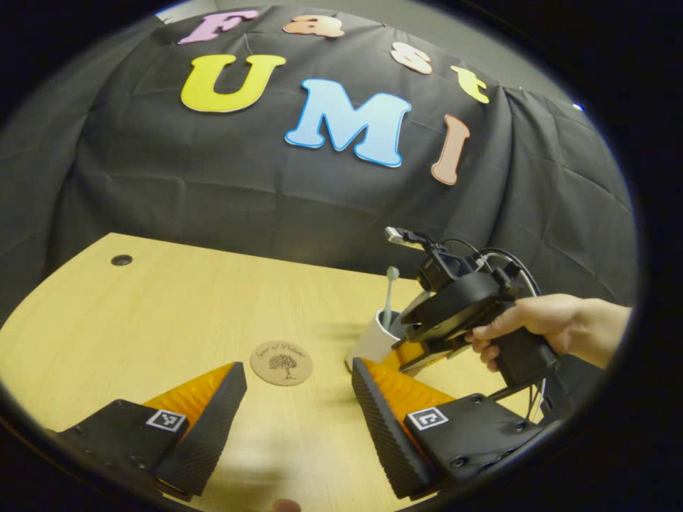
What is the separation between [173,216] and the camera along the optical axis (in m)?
0.60

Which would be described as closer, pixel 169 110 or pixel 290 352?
pixel 290 352

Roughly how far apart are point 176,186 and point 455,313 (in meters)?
0.81

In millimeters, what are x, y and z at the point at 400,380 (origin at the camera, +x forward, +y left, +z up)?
(112, -38, -81)

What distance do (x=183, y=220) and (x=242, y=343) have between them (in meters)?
0.56

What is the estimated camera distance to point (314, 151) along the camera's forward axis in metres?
0.66

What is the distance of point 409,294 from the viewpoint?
752mm

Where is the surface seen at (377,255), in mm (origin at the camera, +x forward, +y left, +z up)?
(865, -138, 2)

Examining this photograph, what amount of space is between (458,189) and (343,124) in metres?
0.55

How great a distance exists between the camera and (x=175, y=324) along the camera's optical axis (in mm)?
288

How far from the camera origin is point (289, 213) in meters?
0.72

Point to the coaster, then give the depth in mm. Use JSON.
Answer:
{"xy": [282, 363], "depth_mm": 304}

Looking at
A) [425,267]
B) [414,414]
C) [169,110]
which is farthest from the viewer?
[169,110]

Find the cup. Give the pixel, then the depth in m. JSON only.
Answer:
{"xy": [371, 342], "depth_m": 0.317}

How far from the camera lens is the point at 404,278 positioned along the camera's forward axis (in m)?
0.93

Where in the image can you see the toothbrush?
(389, 296)

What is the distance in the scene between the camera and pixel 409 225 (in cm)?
84.9

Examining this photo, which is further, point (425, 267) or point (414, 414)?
point (425, 267)

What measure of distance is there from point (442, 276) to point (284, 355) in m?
0.27

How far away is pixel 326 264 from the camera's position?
0.82 m
